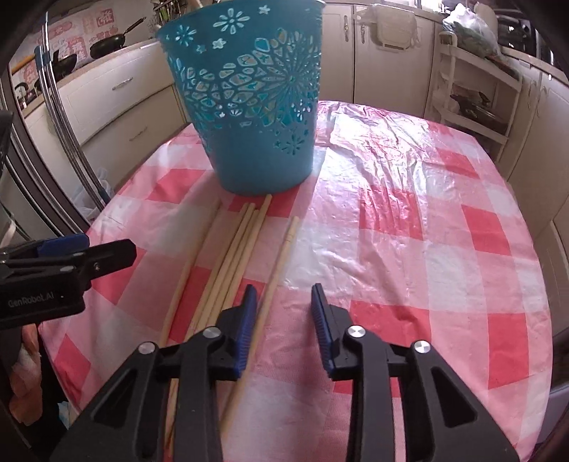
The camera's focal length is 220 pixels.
In three-dimensional space, how far apart are the checked tablecloth at (x=409, y=227) and the blue basket at (x=249, y=107), in mm? Reply in plain English. -> Somewhere around 146 millimetres.
The blue basket at (x=249, y=107) and the checked tablecloth at (x=409, y=227): which is further from the camera? Reply in plain English. -> The more distant is the checked tablecloth.
Which is at a greater distance from the camera, the point at (x=370, y=185) or the point at (x=234, y=313)? Reply in plain English. -> That would be the point at (x=370, y=185).
Where along the depth axis is the point at (x=342, y=396), counting from the camera, in mm? Reply in plain English. -> Roughly 89 millimetres.
depth from camera for the point at (x=109, y=218)
Report lengths in mm. Reply in plain English. -> 192 millimetres or so.
Depth-wise, the point at (x=342, y=376) or the point at (x=331, y=177): which comes first? Reply in plain English. -> The point at (x=342, y=376) is nearer.
Give an estimate of the distance between the point at (x=109, y=218) and the point at (x=331, y=177). Report lengths in mm. Reply in plain English. -> Best guess: 248 millimetres.
